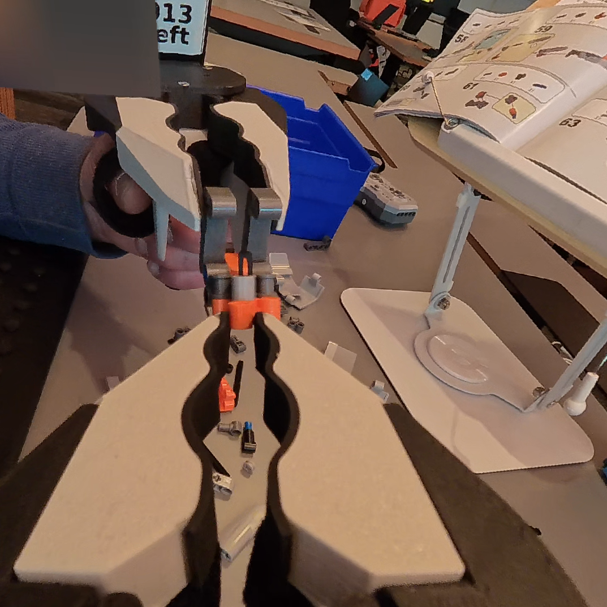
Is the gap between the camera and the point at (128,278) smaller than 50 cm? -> Yes.
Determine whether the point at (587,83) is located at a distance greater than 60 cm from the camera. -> No.
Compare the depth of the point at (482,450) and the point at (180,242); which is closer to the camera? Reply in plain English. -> Of the point at (482,450) and the point at (180,242), the lower depth value goes to the point at (180,242).
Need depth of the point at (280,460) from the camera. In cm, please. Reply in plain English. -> The z-distance from the camera to the point at (280,460) is 7.9 cm.
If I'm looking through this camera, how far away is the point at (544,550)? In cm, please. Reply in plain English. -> From where the picture was taken, the point at (544,550) is about 6.8 cm away.
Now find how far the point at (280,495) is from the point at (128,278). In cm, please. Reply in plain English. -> Going straight from the point at (128,278) to the point at (280,495) covers 36.1 cm.
